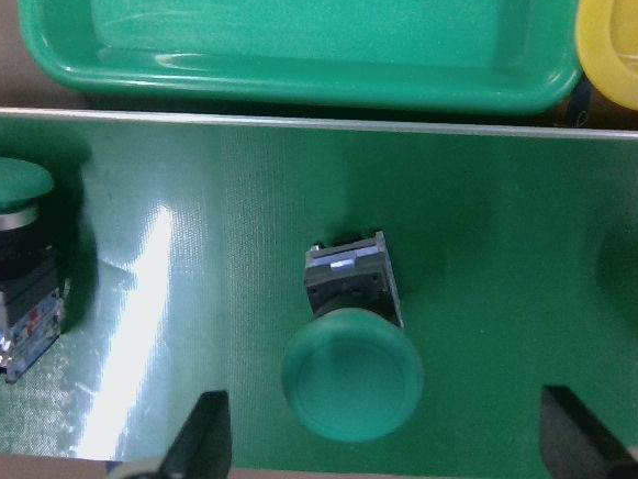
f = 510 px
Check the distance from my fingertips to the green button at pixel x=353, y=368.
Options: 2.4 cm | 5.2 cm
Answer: 2.4 cm
